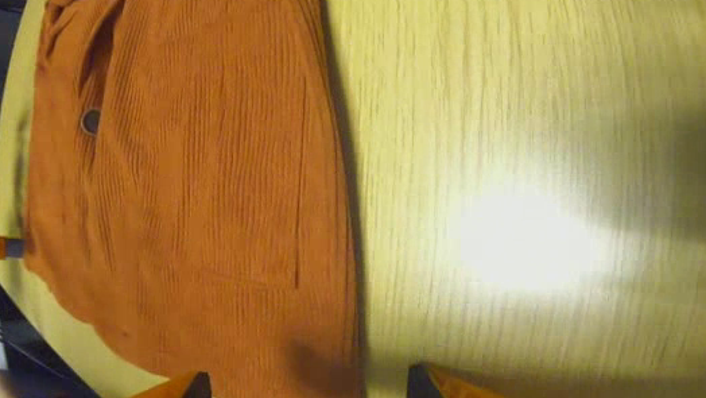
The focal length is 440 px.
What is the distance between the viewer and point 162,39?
0.764 feet

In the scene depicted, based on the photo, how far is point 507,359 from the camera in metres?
0.13

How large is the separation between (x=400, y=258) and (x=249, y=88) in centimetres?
11.1

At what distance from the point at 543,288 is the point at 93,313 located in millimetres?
296

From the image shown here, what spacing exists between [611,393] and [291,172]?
0.16 m

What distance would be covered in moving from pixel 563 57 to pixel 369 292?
0.12 meters

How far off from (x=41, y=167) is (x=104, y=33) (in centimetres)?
22.2

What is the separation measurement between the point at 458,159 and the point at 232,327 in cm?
13.0

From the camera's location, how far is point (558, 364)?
12.4 cm

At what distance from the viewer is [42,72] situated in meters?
0.40

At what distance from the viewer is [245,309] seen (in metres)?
0.18

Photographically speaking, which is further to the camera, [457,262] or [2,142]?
[2,142]

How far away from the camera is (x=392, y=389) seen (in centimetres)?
15.7

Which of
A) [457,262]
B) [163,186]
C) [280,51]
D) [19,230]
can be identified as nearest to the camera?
[457,262]

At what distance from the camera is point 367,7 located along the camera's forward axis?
17.0 cm

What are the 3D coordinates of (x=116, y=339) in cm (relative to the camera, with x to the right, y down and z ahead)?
(-15.7, 10.9, 24.7)

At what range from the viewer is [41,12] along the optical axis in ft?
1.67

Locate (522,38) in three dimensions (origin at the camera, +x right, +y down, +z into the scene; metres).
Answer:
(0.060, -0.063, 0.135)

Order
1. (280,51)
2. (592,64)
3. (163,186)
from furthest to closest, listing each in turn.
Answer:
(163,186), (280,51), (592,64)

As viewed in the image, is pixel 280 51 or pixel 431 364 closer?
pixel 431 364

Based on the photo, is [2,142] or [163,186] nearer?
[163,186]

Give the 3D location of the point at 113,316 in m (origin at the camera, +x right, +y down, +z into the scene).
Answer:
(-0.158, 0.090, 0.249)

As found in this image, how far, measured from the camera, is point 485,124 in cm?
14.3
